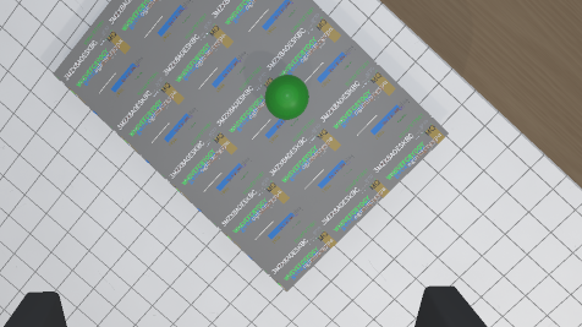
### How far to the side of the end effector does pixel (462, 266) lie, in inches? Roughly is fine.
Right by 7 in

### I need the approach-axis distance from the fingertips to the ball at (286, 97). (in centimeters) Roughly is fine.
19 cm

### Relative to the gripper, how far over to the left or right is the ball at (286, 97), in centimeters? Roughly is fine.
Right by 3 cm

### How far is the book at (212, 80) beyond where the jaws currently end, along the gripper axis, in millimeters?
230 mm

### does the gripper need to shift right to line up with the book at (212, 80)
No

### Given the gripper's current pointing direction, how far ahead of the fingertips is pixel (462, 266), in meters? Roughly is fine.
0.18 m

